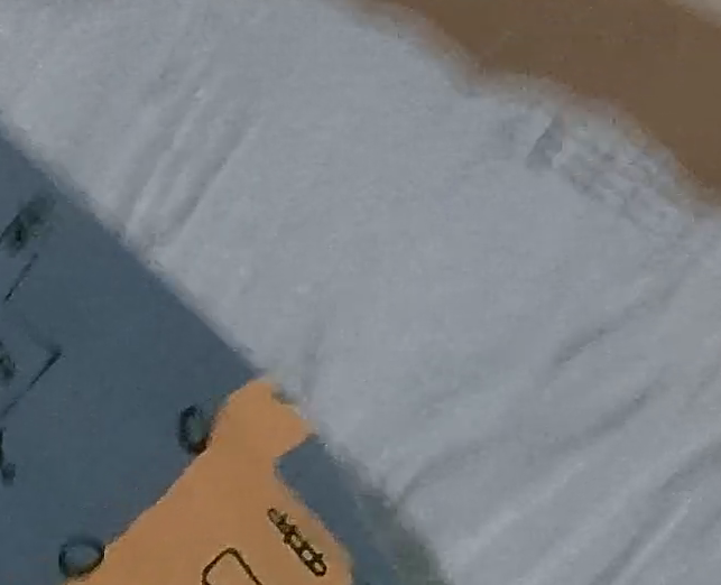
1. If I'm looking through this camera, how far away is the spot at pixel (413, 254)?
The spot at pixel (413, 254) lies at roughly 32.5 centimeters from the camera.
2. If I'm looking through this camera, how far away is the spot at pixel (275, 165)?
The spot at pixel (275, 165) lies at roughly 36.4 centimeters from the camera.
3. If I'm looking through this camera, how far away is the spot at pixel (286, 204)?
The spot at pixel (286, 204) lies at roughly 33.9 centimeters from the camera.
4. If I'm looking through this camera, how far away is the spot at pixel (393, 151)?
The spot at pixel (393, 151) lies at roughly 38.7 centimeters from the camera.
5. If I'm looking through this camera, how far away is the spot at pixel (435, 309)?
The spot at pixel (435, 309) lies at roughly 29.9 centimeters from the camera.
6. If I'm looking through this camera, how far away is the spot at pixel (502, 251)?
The spot at pixel (502, 251) lies at roughly 33.6 centimeters from the camera.
